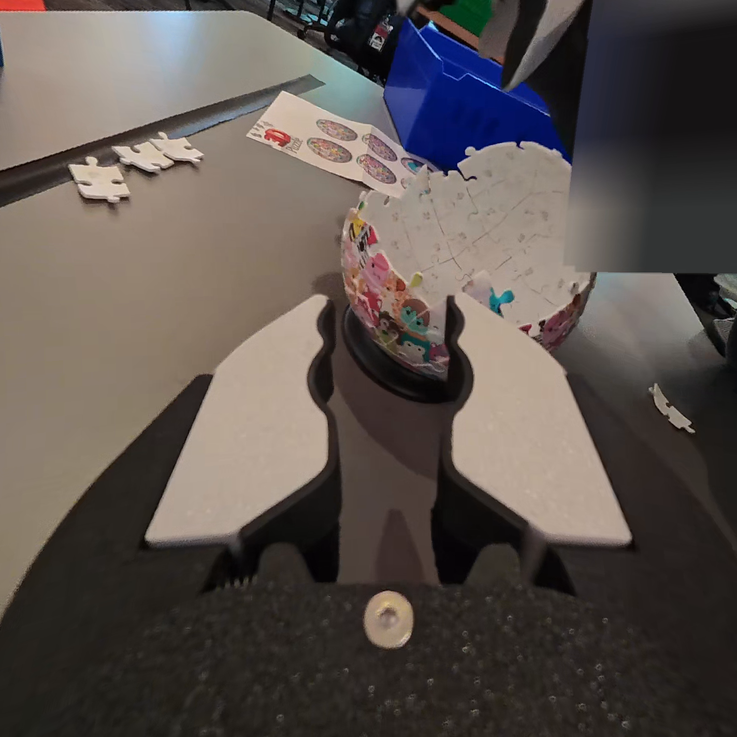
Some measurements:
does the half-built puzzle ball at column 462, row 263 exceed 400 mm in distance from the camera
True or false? False.
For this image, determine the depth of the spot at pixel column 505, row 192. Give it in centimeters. Around 22.6 cm.
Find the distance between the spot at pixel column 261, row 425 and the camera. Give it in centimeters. Around 8.3 cm.
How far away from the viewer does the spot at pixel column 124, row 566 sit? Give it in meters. Around 0.063 m.
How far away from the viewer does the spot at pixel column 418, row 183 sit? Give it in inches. Around 9.4 in.
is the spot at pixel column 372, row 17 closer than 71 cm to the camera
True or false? False.
